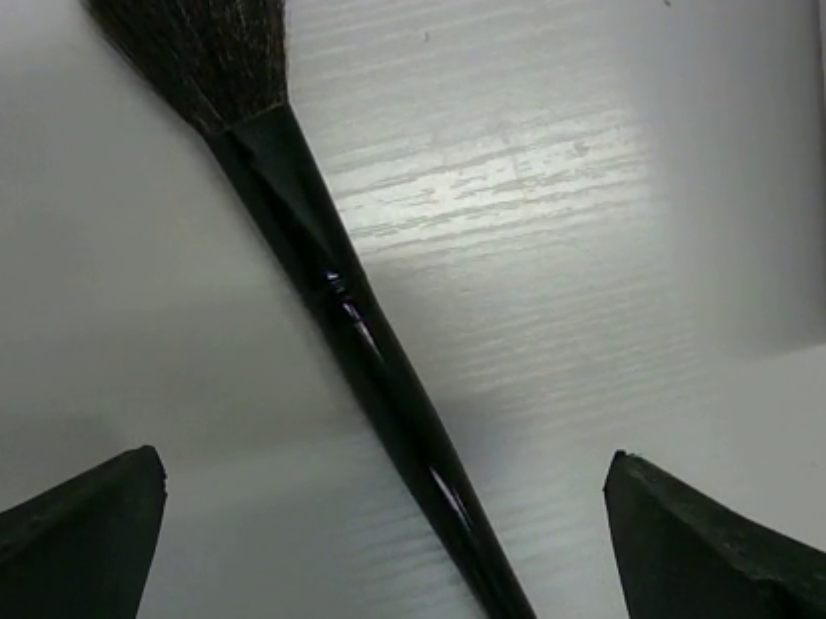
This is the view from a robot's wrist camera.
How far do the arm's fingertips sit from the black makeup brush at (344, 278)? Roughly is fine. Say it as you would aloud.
Four centimetres

